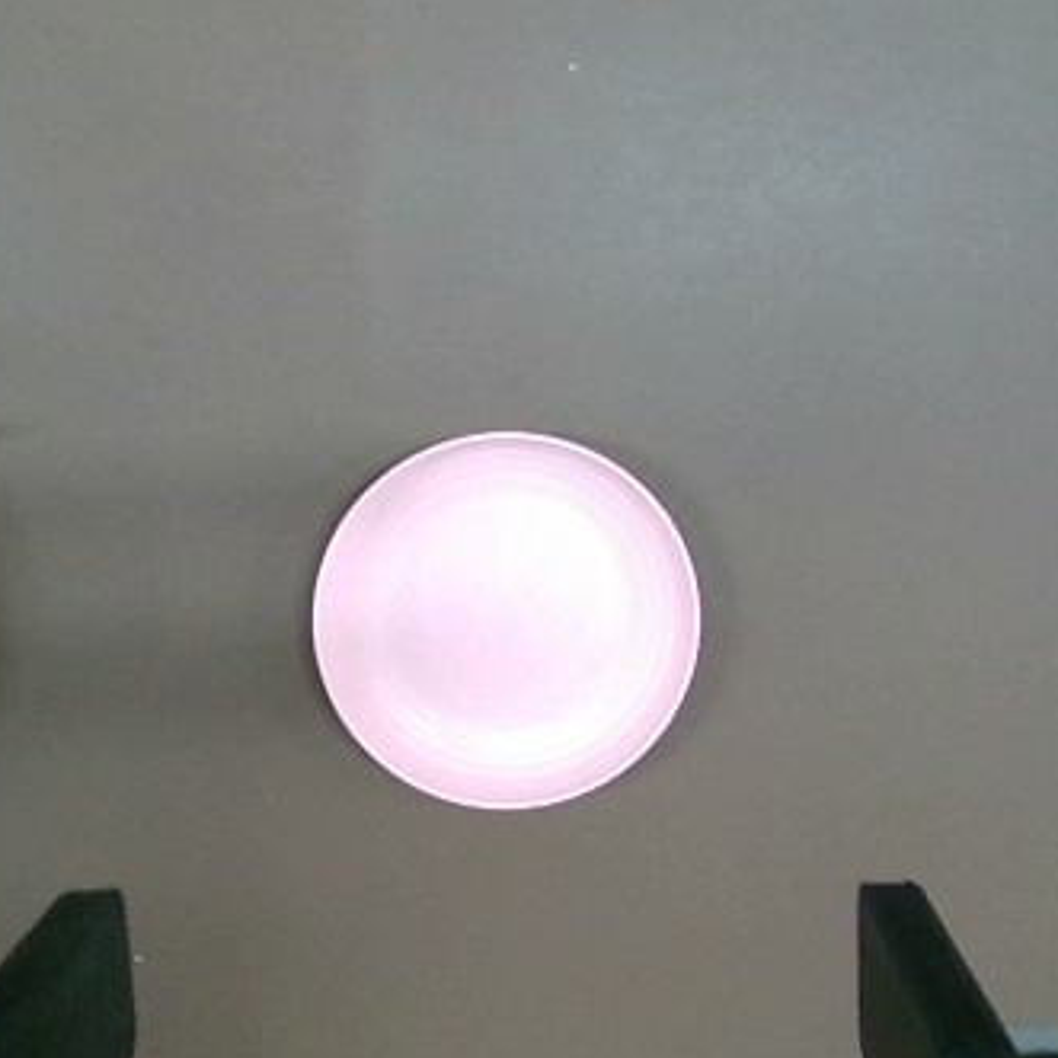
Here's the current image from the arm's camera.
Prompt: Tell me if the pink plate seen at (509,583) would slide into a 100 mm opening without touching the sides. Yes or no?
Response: no

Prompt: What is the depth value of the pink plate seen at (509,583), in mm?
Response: 643 mm from the camera.

